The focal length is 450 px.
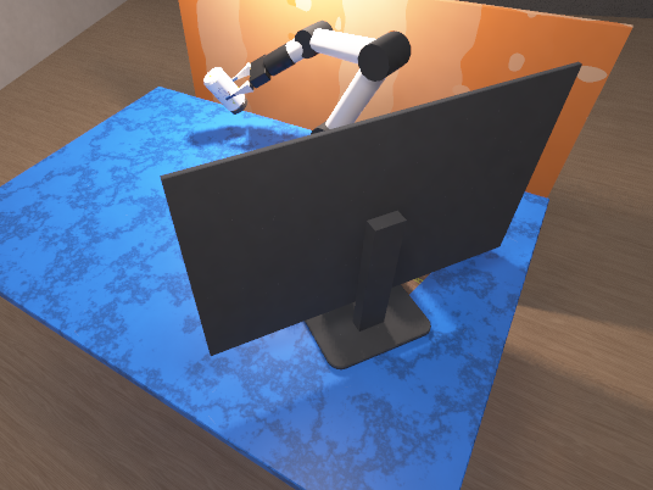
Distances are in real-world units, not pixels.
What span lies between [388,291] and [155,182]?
72.8 cm

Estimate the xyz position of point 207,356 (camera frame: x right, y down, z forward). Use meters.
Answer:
(-0.225, 0.211, 0.837)

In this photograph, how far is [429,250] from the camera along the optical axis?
84.9 centimetres

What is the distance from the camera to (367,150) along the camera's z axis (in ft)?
1.984

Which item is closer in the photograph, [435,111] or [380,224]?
[435,111]

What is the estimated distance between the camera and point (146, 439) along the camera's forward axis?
1.330 m

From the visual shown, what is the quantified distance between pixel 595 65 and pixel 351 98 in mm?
603

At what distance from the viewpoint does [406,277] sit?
34.53 inches

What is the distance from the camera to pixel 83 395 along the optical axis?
1.410 metres

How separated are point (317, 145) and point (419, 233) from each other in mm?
309

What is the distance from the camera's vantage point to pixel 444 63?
1284 mm

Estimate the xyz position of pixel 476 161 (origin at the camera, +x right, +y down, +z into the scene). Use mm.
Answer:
(230, -129, 734)

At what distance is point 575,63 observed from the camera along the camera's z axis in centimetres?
69.2

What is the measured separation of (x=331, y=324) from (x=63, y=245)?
26.20 inches

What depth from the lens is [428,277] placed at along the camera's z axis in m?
0.998

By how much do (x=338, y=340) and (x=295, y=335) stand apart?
8.3 cm

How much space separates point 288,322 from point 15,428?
1.137m

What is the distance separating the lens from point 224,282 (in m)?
0.646

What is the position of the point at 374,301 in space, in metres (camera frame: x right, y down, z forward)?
(0.084, 0.102, 0.829)
